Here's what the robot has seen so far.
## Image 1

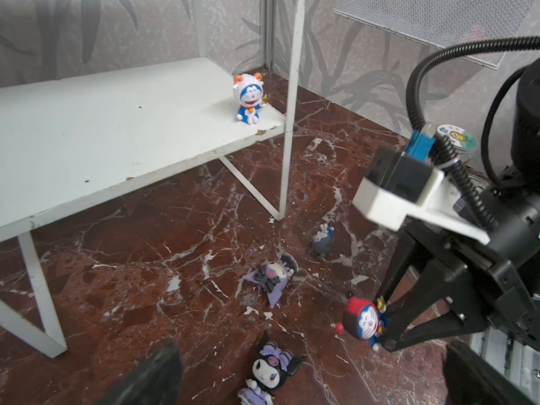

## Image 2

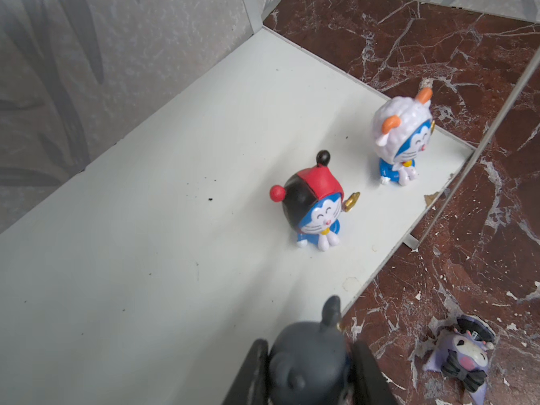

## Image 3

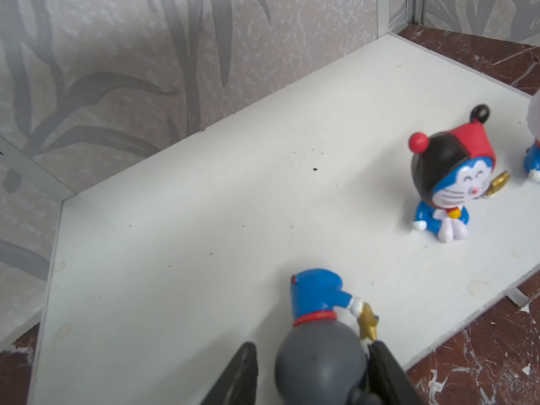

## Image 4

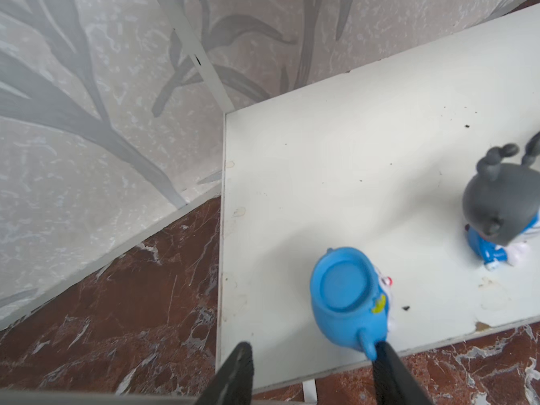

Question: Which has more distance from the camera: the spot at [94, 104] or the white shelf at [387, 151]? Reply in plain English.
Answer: Ranking the white shelf at [387, 151] and the spot at [94, 104] by depth, the farther comes out as the spot at [94, 104].

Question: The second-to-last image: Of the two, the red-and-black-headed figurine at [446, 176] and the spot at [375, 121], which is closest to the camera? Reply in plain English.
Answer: Between the red-and-black-headed figurine at [446, 176] and the spot at [375, 121], the lens is nearest to the red-and-black-headed figurine at [446, 176].

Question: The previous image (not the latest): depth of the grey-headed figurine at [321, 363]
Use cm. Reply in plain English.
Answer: The distance between the lens and the grey-headed figurine at [321, 363] is 8 cm.

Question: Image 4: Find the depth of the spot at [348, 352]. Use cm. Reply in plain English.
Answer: The estimated depth of the spot at [348, 352] from the camera is 11 cm.

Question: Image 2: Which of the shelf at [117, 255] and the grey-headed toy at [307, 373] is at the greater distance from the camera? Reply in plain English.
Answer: Of the shelf at [117, 255] and the grey-headed toy at [307, 373], the one with the larger depth is the shelf.

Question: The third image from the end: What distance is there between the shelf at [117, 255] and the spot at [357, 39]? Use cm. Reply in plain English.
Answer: The distance of the shelf at [117, 255] from the spot at [357, 39] is about 46 cm.

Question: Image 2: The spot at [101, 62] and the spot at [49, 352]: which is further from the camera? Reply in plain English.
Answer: Of the spot at [101, 62] and the spot at [49, 352], the one farther from the camera is the spot at [101, 62].

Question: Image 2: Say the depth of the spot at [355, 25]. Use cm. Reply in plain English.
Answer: The image puts the spot at [355, 25] at a depth of 46 cm.

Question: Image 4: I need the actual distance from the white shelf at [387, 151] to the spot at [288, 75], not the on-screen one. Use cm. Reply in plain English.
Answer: As the crow flies, the white shelf at [387, 151] to the spot at [288, 75] is 30 cm.

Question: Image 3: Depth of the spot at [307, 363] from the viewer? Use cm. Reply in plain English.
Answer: The distance from the camera to the spot at [307, 363] is 8 cm.

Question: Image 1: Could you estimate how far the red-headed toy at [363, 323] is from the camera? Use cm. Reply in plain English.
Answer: The red-headed toy at [363, 323] sits 20 cm from the camera.

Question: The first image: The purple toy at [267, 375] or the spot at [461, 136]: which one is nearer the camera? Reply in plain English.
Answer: Of the purple toy at [267, 375] and the spot at [461, 136], the camera is closer to the purple toy at [267, 375].

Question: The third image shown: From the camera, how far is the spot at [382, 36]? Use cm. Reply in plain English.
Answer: The distance between the lens and the spot at [382, 36] is 23 cm.

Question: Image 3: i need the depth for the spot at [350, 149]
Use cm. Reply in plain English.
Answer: Along the camera's viewing axis, the spot at [350, 149] is 16 cm out.

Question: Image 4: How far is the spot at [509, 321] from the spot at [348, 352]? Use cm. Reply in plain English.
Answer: distance from the spot at [509, 321] to the spot at [348, 352] is roughly 7 cm

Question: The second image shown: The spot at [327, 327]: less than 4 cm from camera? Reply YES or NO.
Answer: NO.

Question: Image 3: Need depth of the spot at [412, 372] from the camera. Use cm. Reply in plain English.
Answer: The depth of the spot at [412, 372] is 21 cm.

